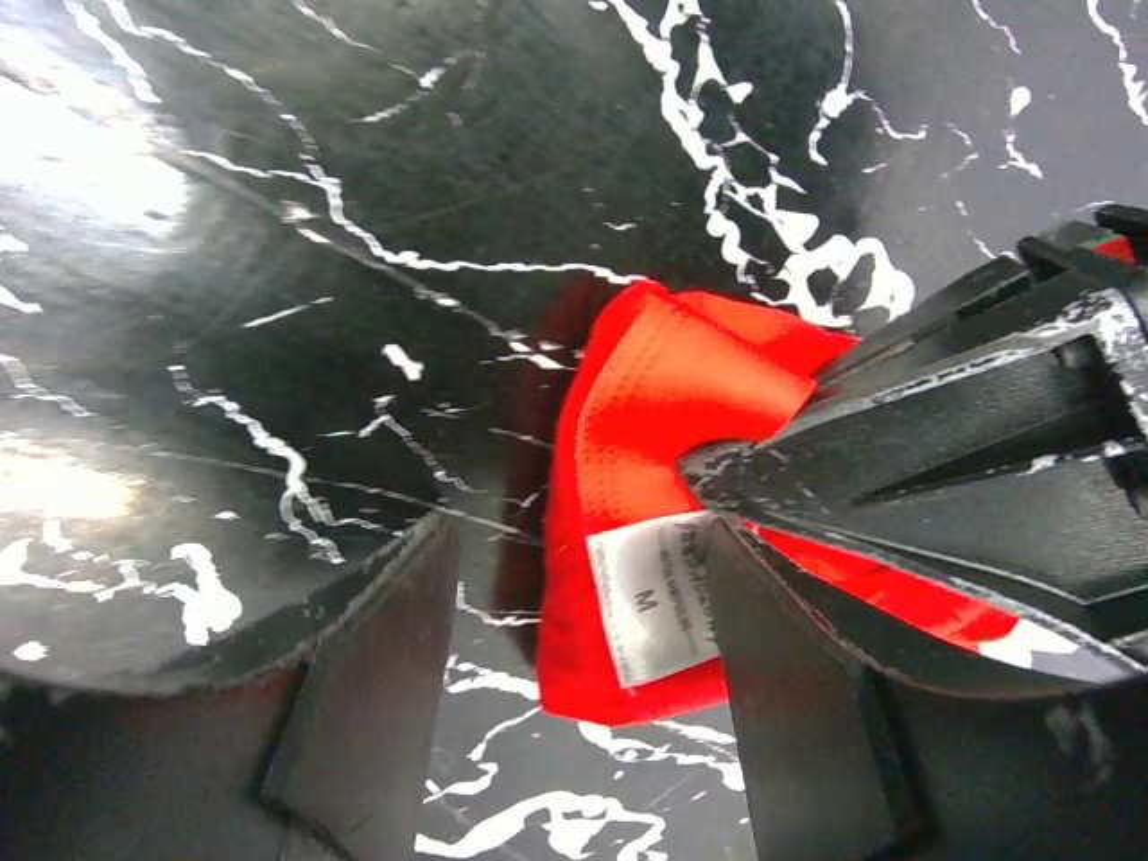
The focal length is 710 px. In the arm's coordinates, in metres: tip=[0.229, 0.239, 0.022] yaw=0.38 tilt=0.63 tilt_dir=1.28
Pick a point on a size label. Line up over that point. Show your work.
Size label: pixel (650, 592)
Going straight down, the gripper lands at: (572, 529)
Offset right in the image ≈ 0.010 m
Offset up in the image ≈ -0.007 m
Image right, in the arm's axes = (cos(yaw), sin(yaw)) = (cos(0.38), sin(0.38)) = (0.929, 0.371)
Image up, in the arm's axes = (-sin(yaw), cos(yaw)) = (-0.371, 0.929)
Move = offset right · image right + offset up · image up = 0.010 · (0.929, 0.371) + (-0.007) · (-0.371, 0.929) = (0.012, -0.003) m
Target = tip + move = (0.229, 0.239) + (0.012, -0.003) = (0.241, 0.236) m
Distance to move = √(0.012² + (-0.003)²) = 0.012 m
Lined up before moving (within 0.02 m)? 0.012 < 0.02, so yes
